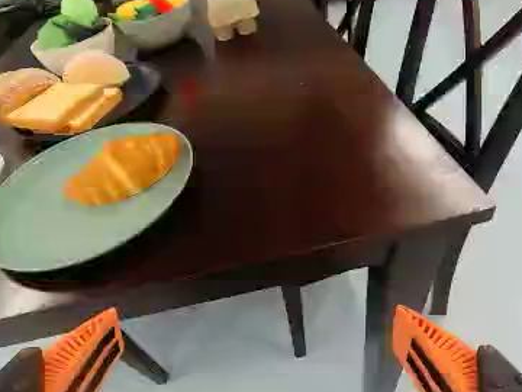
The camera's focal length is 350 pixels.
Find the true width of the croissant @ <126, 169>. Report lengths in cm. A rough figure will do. approximately 6 centimeters
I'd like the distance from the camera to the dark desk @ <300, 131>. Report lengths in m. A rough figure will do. approximately 0.42 meters
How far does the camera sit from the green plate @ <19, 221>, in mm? approximately 380 millimeters
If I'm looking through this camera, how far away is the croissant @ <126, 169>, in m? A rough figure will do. approximately 0.36 meters
